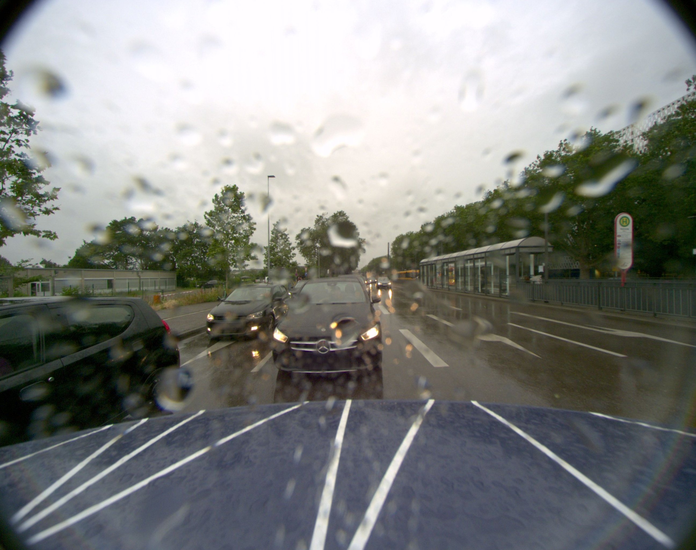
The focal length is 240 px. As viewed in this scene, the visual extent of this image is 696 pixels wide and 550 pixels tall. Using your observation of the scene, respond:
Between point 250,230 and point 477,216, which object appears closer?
point 250,230

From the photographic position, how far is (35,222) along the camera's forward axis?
7.69 meters

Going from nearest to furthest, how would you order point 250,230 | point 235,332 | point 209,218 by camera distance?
point 235,332, point 209,218, point 250,230

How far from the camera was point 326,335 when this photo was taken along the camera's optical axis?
3.50m

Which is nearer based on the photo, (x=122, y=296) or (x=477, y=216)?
(x=122, y=296)

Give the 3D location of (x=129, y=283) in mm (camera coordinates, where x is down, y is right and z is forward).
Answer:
(1070, -39244, 43512)

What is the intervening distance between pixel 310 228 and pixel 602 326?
56727mm

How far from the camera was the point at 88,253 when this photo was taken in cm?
5528

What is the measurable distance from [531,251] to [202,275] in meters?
61.2

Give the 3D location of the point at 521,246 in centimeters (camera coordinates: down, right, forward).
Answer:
(-156, 850, 1204)

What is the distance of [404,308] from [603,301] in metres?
6.99

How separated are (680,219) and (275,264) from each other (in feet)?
151

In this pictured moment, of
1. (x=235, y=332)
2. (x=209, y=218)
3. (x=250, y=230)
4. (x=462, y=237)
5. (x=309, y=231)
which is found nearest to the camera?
(x=235, y=332)

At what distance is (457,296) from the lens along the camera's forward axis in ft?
55.7

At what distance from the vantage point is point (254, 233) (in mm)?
19654

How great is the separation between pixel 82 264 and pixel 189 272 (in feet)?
90.0

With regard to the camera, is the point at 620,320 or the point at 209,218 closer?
the point at 620,320

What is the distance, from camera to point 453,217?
58838mm

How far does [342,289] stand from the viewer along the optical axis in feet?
17.5

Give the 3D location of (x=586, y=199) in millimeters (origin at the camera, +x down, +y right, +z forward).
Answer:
(-8811, 26750, 27629)

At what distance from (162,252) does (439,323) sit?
2699 inches

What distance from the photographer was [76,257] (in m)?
60.8

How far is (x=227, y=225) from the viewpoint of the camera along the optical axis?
59.3 ft
